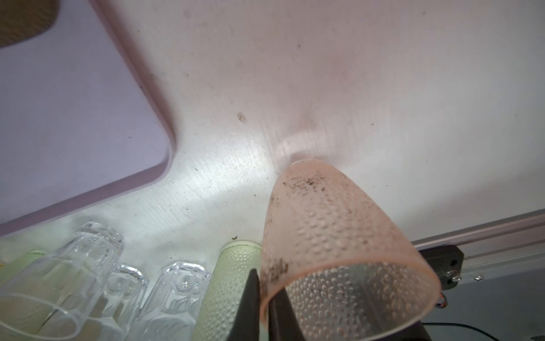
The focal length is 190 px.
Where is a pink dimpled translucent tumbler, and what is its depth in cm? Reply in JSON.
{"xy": [362, 286], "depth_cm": 12.0}
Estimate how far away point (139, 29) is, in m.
0.115
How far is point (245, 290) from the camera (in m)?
0.075
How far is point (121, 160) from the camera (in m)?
0.156
